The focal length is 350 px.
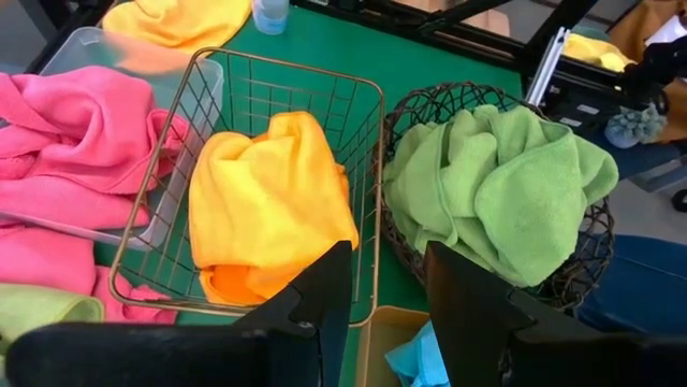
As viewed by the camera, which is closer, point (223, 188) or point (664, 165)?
point (223, 188)

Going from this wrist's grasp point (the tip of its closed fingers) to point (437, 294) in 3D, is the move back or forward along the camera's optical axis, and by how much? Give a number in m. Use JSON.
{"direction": "back", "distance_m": 0.019}

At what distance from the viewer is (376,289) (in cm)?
30.7

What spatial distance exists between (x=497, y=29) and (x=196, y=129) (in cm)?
65.7

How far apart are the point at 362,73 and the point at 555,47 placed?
34.0 cm

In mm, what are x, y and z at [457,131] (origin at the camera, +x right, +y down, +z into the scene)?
(121, -71, 378)

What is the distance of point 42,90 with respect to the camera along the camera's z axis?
1.153ft

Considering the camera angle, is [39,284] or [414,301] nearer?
[39,284]

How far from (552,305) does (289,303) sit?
40.5 cm

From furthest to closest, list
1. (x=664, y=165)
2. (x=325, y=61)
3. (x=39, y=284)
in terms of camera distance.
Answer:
(x=664, y=165), (x=325, y=61), (x=39, y=284)

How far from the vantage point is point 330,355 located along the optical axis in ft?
0.23

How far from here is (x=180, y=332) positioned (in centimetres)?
3.5

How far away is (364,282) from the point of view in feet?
1.43

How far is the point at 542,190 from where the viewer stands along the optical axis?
33.3cm

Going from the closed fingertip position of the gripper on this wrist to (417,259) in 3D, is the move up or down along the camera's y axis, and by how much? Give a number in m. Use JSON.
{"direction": "down", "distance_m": 0.046}

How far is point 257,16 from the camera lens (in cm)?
56.3

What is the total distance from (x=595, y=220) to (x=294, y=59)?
49.7 centimetres

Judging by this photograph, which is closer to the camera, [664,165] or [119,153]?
[119,153]

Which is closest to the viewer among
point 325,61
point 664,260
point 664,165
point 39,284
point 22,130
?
point 39,284

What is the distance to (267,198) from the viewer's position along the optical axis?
0.34 metres

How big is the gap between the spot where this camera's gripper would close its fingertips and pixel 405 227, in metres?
0.29

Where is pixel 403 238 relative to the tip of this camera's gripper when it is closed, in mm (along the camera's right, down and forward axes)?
(50, 25, 262)

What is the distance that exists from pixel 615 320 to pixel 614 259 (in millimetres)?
117

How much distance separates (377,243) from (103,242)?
29.7cm

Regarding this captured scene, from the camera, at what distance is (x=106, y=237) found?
1.142ft

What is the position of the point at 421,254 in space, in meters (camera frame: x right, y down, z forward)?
(0.077, 0.059, 0.359)

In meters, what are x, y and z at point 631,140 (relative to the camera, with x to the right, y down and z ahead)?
(0.826, -0.165, 0.996)
